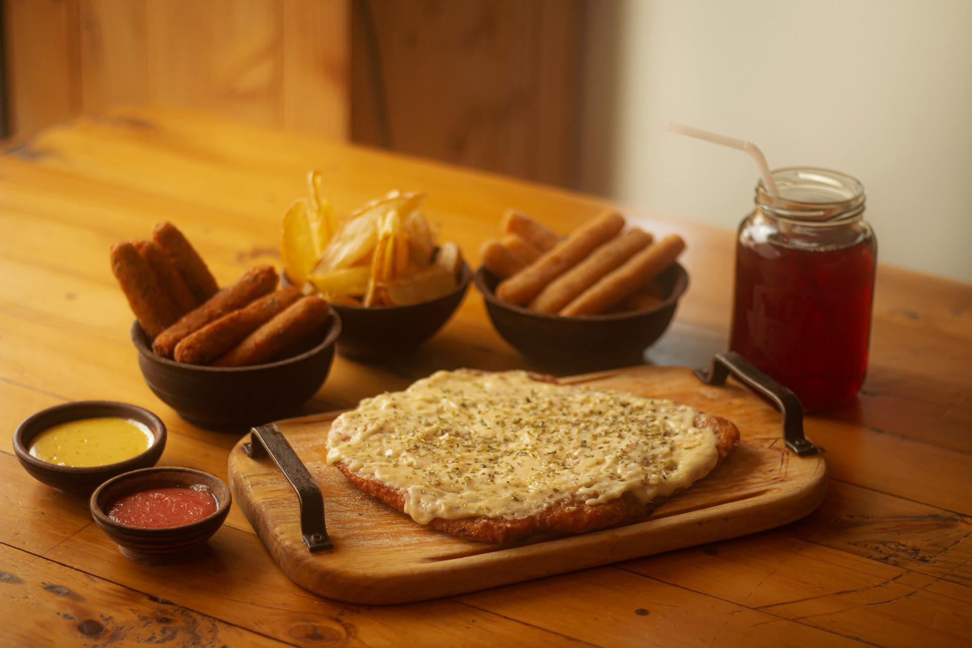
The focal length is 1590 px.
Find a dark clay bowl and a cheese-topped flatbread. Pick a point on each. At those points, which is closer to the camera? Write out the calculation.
Dark clay bowl: at (584, 329), depth ≈ 108.3 cm
Cheese-topped flatbread: at (523, 452), depth ≈ 96.5 cm
Compare the depths: 96.5 < 108.3
Closer to the camera: cheese-topped flatbread
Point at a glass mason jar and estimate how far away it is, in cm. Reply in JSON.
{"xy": [807, 286], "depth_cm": 103.6}
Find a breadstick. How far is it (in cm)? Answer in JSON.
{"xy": [626, 278], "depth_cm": 110.1}
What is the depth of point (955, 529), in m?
0.963
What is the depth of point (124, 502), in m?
0.916
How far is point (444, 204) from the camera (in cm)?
141.4
